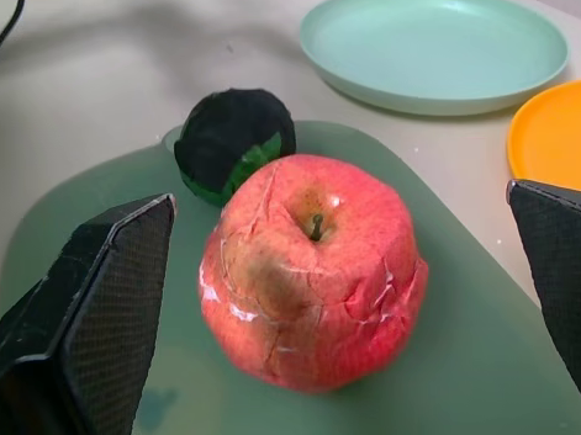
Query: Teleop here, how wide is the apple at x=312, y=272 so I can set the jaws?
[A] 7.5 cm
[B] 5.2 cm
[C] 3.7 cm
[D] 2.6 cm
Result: A
